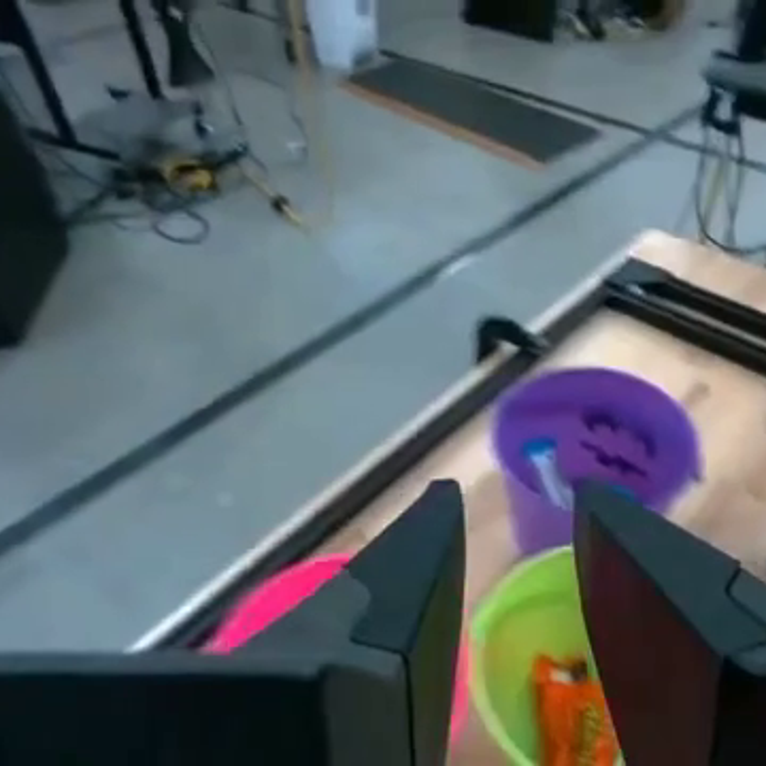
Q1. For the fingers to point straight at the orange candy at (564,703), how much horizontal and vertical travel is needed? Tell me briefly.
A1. Approximately 5.7cm to the right and 28.0cm down.

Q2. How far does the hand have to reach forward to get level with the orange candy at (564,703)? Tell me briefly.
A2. About 24.5cm, forward only.

